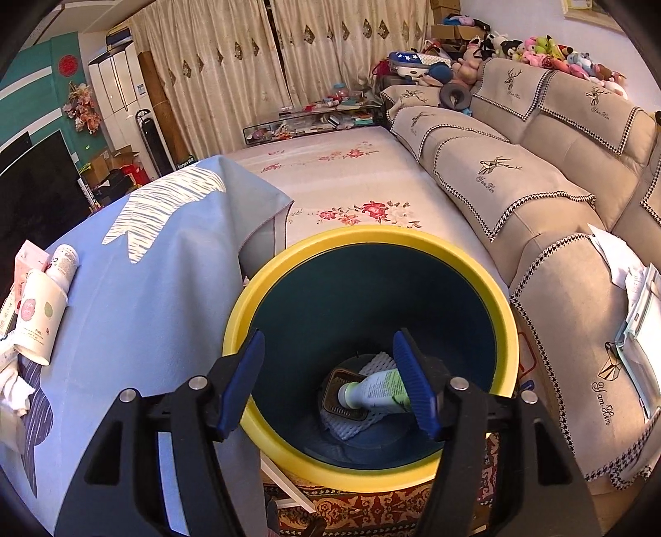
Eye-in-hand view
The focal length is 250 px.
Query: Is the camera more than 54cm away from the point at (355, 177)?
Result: Yes
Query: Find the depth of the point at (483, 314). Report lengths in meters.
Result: 0.188
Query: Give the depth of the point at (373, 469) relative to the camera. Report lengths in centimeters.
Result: 11.8
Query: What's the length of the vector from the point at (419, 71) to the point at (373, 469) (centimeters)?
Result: 223.2
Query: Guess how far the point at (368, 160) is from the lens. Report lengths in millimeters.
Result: 1482
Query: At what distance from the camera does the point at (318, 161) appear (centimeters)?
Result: 157.2
